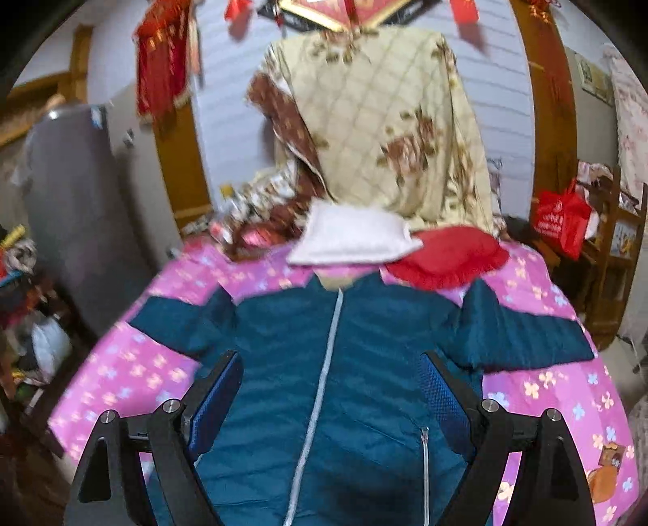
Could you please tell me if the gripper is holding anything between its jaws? No, the gripper's jaws are open and not holding anything.
How do pixel column 258, row 479 and the jacket at column 324, row 364 compare, which is closer to the camera? Pixel column 258, row 479
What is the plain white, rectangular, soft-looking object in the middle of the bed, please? A white pillow
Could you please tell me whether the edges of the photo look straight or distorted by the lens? The edges look curved and stretched, as with a wide-angle lens.
